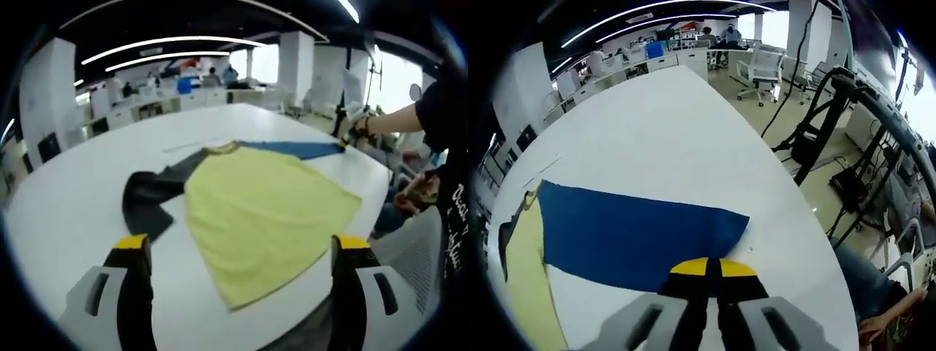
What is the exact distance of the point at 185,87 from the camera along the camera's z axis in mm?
2083

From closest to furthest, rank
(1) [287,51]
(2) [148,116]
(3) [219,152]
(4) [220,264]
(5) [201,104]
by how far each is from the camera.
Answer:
(4) [220,264] → (3) [219,152] → (5) [201,104] → (1) [287,51] → (2) [148,116]

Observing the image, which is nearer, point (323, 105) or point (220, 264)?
point (220, 264)

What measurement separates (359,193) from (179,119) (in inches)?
35.37

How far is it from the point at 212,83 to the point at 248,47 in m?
2.875

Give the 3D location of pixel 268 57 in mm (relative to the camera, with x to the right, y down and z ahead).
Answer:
(1022, -4053, 4360)

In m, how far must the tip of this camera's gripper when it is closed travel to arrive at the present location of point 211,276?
0.123

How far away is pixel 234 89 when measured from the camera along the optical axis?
248.9cm

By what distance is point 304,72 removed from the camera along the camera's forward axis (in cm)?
338.6

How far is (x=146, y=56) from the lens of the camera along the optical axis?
400.2cm

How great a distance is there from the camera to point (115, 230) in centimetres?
22.4

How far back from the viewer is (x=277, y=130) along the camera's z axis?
690 millimetres

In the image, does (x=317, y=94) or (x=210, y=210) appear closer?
(x=210, y=210)

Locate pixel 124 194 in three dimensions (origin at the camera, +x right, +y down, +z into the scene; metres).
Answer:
(-0.251, 0.049, 0.268)

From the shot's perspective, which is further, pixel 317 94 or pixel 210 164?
pixel 317 94

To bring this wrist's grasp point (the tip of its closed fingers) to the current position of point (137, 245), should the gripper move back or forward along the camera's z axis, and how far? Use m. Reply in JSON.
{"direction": "back", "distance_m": 0.048}

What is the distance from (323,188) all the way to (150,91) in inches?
93.17

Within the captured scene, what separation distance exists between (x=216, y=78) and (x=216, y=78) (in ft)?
0.090

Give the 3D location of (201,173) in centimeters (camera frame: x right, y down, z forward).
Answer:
(-9.6, 0.3, 38.9)

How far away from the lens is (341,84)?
3204mm

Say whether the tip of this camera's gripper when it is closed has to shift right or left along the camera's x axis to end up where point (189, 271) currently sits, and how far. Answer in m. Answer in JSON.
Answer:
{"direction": "left", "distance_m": 0.072}

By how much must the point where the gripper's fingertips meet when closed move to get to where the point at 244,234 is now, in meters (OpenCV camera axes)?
(0.010, 0.056, 0.123)

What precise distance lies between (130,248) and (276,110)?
111.79 inches

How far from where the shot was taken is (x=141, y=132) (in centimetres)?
66.8

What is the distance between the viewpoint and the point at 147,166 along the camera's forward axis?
0.414 metres

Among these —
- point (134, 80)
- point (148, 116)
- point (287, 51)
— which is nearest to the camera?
point (287, 51)

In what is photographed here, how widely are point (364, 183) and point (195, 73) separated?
6.722 m
